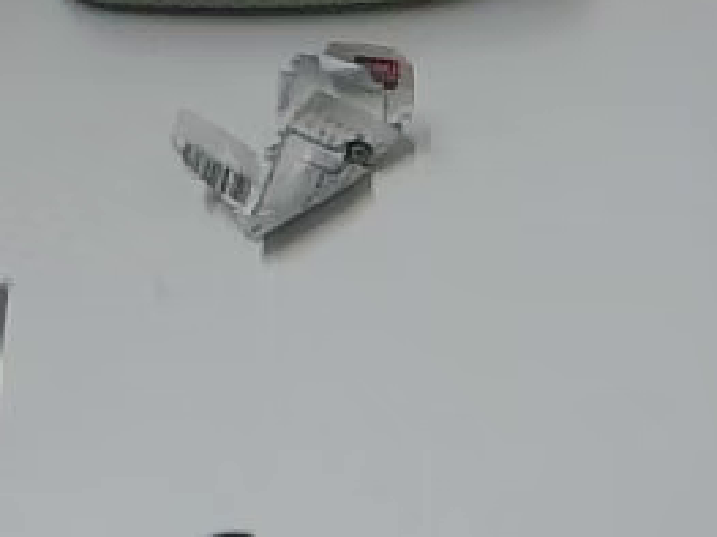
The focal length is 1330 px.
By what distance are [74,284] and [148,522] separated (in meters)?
0.10

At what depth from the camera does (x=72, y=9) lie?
537 mm

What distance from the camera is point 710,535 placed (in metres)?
0.36

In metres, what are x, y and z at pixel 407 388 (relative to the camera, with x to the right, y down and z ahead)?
(0.015, 0.036, 0.403)

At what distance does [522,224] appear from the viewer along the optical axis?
446mm

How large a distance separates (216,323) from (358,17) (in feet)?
0.52

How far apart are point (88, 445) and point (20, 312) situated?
0.193ft

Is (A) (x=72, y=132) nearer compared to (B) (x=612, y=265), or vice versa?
(B) (x=612, y=265)

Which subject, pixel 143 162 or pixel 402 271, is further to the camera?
pixel 143 162

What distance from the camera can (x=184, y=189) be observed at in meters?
0.47

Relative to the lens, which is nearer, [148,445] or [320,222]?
[148,445]

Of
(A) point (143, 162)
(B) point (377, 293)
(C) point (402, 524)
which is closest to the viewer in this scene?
(C) point (402, 524)

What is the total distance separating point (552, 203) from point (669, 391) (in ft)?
0.28

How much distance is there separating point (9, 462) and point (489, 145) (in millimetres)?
191

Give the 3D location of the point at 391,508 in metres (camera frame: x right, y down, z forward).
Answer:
(0.009, 0.068, 0.375)

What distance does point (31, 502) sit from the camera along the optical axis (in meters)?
0.39

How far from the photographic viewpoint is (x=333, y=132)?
1.510ft

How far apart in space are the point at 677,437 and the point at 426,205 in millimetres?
123

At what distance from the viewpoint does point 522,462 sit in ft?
1.25

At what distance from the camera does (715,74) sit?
1.609ft

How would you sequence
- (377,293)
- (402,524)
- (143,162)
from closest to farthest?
(402,524)
(377,293)
(143,162)

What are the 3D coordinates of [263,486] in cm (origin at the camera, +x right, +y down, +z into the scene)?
(-2.7, 6.2, 38.3)

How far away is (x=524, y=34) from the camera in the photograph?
0.51 metres
